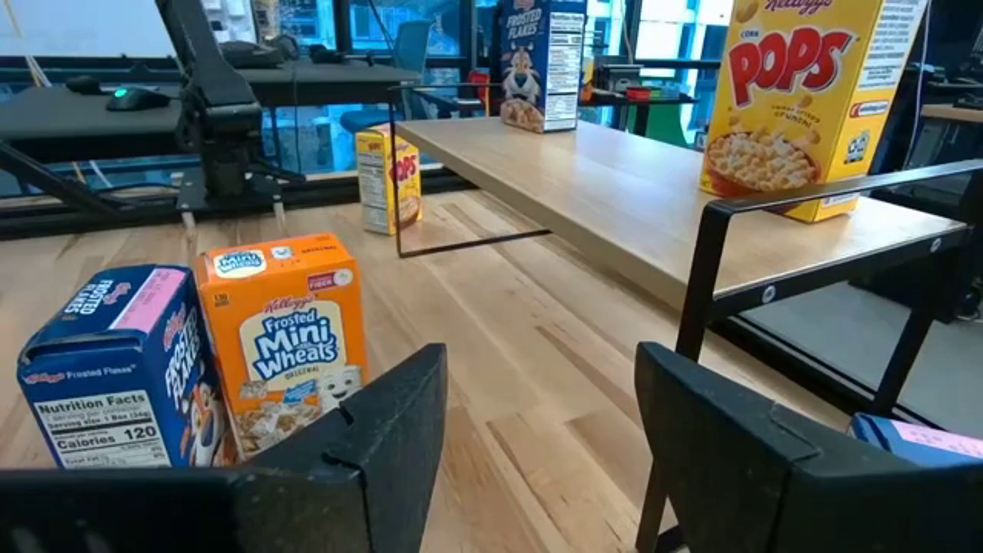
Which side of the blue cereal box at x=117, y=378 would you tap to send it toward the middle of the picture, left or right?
Left
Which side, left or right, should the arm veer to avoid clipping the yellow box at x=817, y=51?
Left
